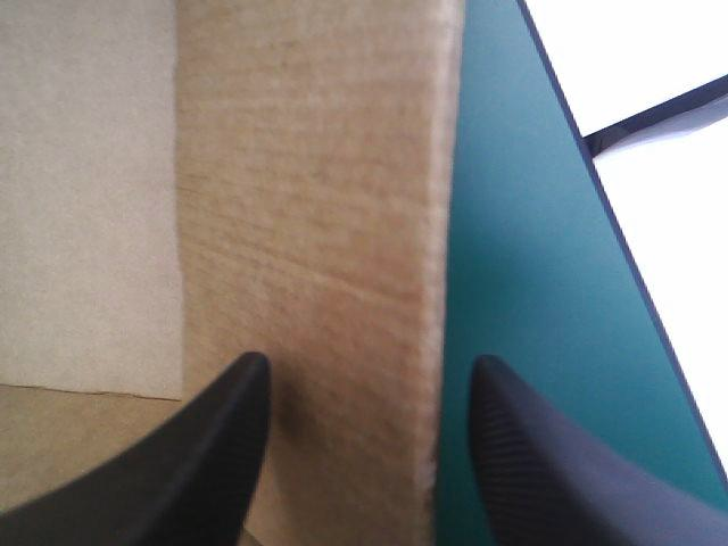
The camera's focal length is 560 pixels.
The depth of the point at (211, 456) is 8.3 centimeters.
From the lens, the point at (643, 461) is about 20.5 centimeters away.
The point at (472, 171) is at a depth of 20.0 centimeters.
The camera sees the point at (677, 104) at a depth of 19.3 centimeters.
